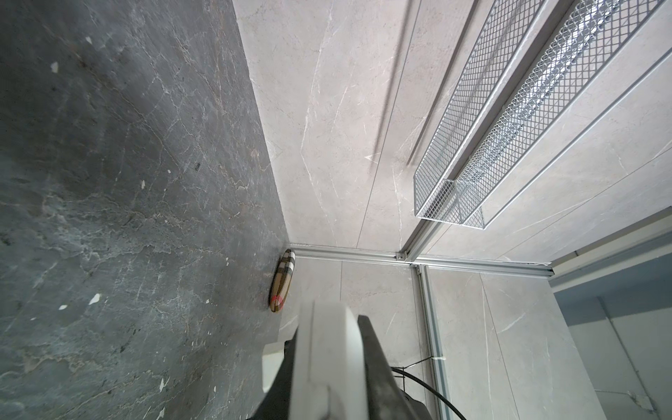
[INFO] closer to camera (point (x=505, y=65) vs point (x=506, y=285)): point (x=505, y=65)
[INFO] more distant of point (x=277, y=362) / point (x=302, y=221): point (x=302, y=221)
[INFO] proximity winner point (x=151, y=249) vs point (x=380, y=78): point (x=151, y=249)
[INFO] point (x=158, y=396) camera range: 7.7 inches
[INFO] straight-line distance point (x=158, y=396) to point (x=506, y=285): 39.7 inches
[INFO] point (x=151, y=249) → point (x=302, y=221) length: 21.6 inches
